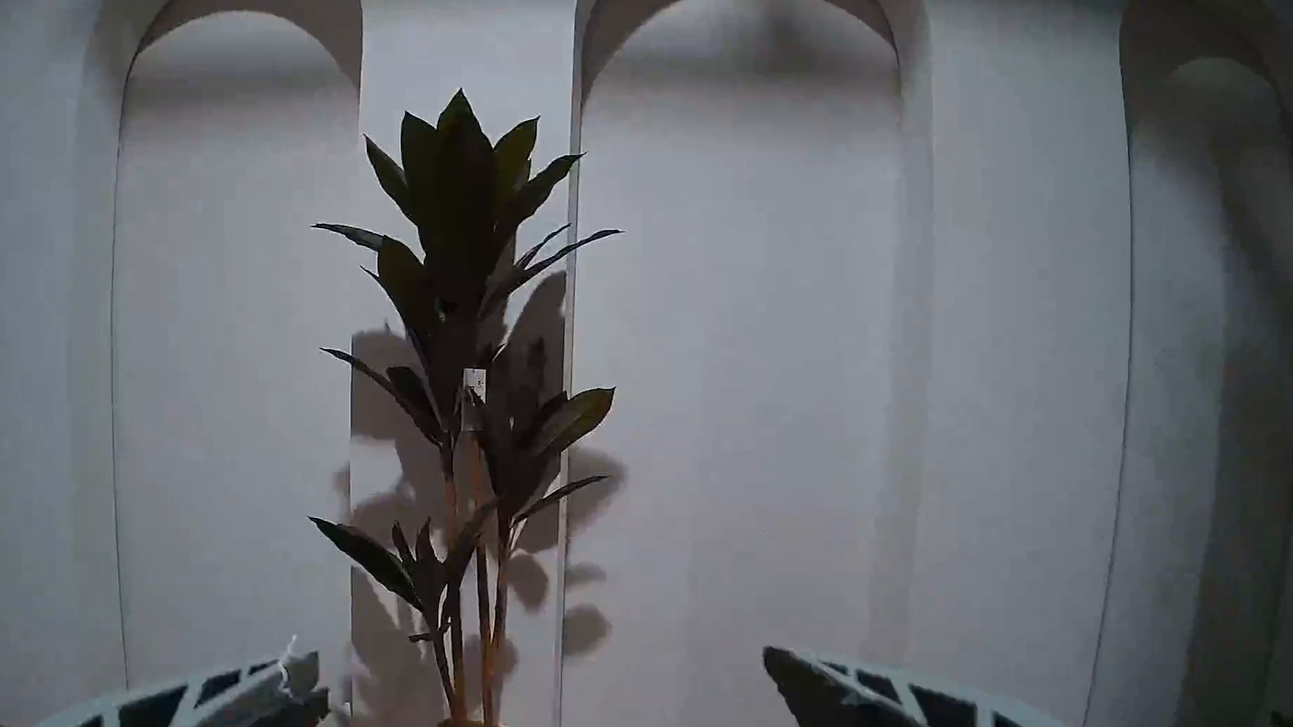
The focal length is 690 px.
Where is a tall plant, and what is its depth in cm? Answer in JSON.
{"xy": [464, 187], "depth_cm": 119.6}
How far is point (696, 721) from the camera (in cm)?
175.9
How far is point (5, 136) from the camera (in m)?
1.570
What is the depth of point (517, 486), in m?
1.452
